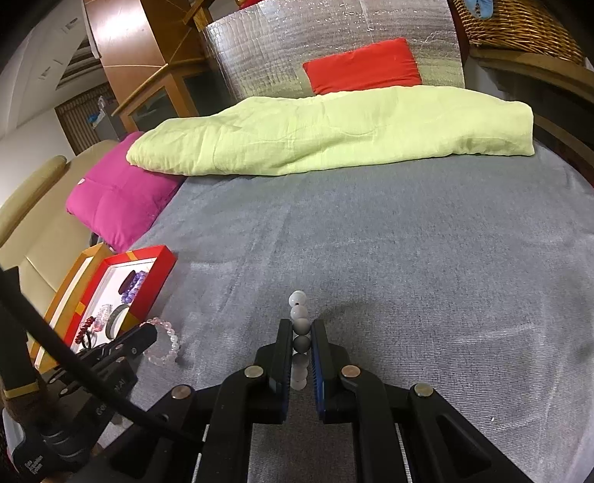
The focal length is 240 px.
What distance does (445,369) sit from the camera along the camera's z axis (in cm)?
11.8

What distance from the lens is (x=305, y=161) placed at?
405 mm

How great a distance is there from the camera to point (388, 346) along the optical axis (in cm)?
14.8

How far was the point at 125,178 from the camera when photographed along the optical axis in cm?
47.5

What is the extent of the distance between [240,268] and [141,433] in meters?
0.24

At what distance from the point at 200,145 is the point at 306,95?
641 millimetres

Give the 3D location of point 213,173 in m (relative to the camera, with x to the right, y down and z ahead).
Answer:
(-0.177, -0.146, 0.468)

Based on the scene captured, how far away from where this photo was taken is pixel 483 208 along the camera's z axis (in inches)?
8.45

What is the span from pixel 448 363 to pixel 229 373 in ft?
0.56

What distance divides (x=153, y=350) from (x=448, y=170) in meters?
0.46

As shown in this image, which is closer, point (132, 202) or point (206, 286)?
point (206, 286)

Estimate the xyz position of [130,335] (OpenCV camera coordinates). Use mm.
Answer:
(-138, 73, 148)

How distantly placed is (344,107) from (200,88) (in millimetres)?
788

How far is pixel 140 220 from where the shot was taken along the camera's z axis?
46.4 centimetres

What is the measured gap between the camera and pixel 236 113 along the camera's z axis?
1.917 feet

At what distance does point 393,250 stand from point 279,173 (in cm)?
28.4

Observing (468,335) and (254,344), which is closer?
(468,335)

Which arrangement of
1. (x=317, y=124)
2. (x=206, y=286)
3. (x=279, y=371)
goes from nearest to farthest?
(x=279, y=371) < (x=206, y=286) < (x=317, y=124)

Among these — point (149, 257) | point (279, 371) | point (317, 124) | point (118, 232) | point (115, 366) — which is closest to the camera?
point (279, 371)

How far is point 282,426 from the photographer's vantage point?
123mm

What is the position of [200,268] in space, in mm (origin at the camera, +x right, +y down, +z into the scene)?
(-129, 34, 296)

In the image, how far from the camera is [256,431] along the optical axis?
125mm

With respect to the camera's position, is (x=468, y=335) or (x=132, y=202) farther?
(x=132, y=202)
